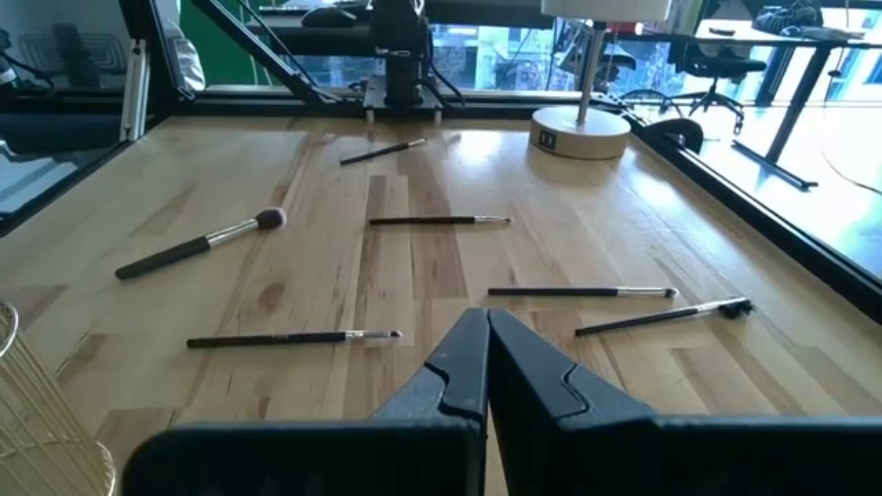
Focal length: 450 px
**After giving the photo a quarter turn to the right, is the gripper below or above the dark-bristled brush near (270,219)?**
below

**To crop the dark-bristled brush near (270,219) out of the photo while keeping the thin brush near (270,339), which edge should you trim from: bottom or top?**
top

